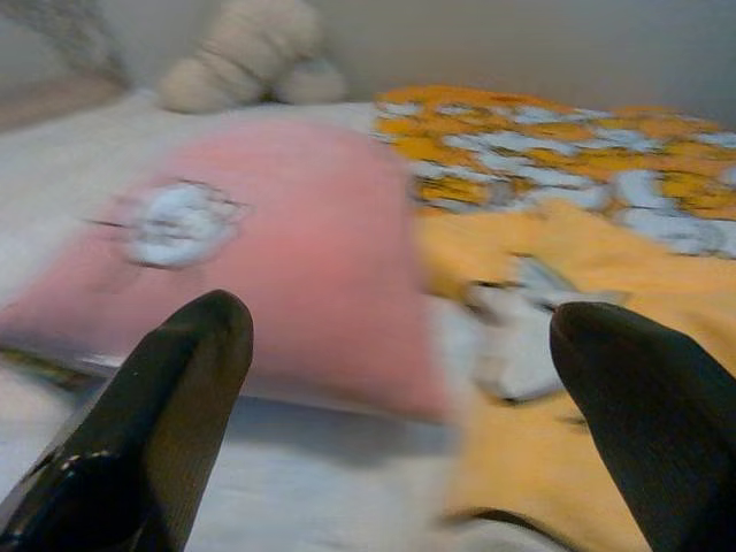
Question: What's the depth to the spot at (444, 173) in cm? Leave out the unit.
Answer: 70.9

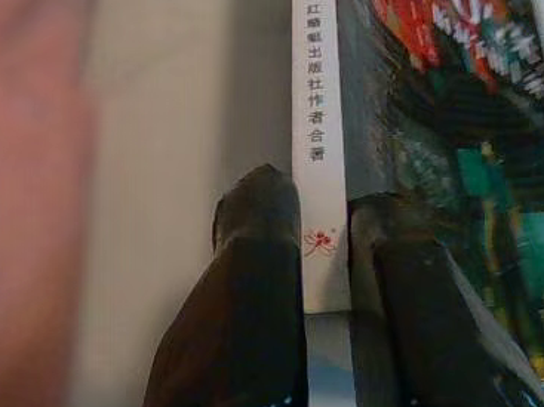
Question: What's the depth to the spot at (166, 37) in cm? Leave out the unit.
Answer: 21.1

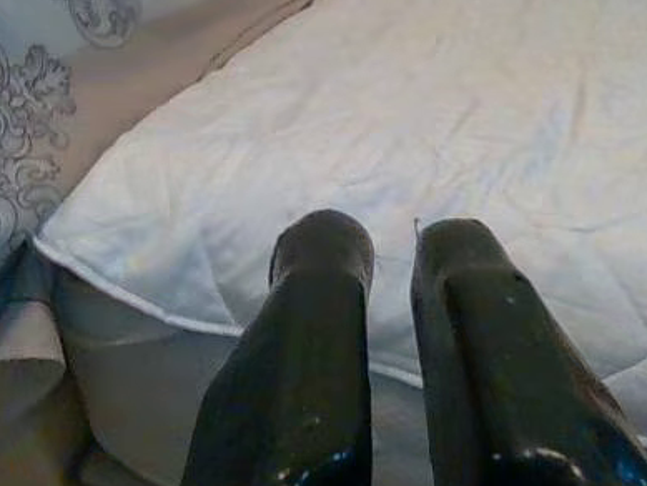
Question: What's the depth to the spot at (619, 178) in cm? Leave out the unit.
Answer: 51.9

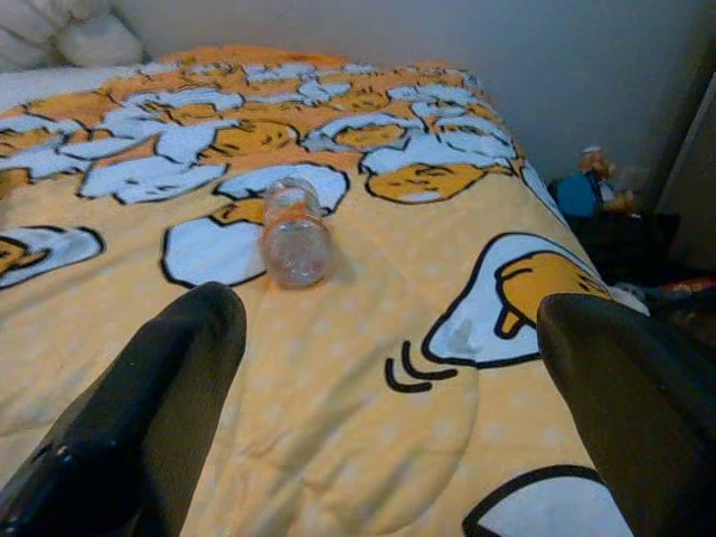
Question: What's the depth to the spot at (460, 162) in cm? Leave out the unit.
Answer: 55.2

